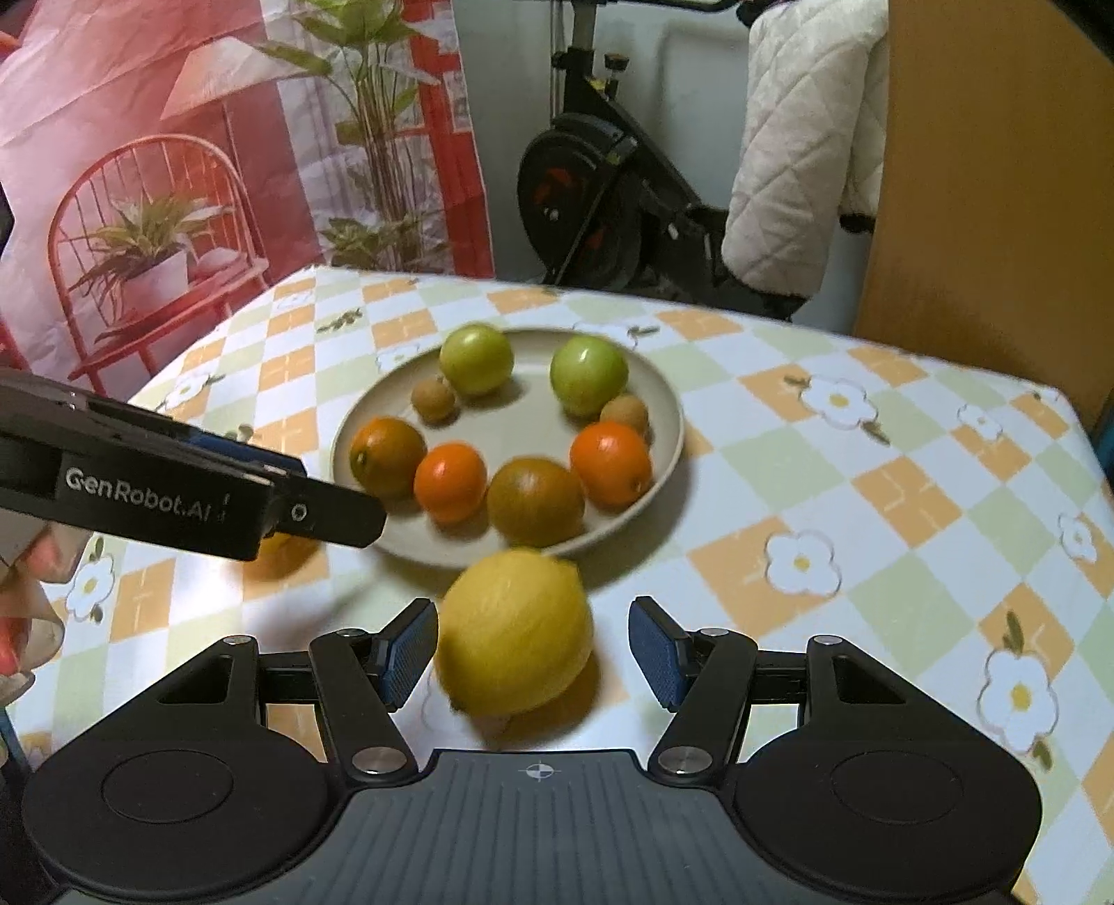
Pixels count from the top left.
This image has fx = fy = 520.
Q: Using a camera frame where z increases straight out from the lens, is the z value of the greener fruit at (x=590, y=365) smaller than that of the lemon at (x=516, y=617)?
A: No.
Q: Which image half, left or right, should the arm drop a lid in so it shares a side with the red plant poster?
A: Left.
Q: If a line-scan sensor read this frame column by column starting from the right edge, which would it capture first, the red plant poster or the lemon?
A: The lemon.
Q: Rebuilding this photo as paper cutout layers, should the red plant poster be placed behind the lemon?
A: Yes.
